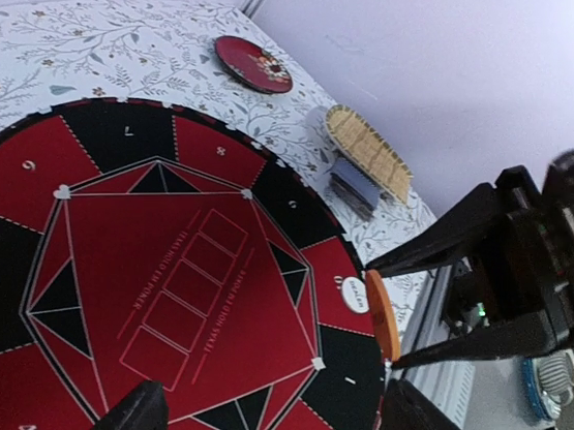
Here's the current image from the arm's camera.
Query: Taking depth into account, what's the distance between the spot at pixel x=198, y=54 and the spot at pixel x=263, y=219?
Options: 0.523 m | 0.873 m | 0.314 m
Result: 0.314 m
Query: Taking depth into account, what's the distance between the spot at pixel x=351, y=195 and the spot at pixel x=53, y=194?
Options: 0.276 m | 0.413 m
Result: 0.413 m
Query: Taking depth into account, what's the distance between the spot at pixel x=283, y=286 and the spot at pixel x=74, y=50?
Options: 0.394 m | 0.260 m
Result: 0.394 m
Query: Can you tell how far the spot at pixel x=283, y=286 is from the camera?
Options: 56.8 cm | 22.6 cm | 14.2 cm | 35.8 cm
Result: 35.8 cm
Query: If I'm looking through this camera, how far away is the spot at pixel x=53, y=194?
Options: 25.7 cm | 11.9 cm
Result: 25.7 cm
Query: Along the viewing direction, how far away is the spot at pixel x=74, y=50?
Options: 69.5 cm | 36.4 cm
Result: 36.4 cm
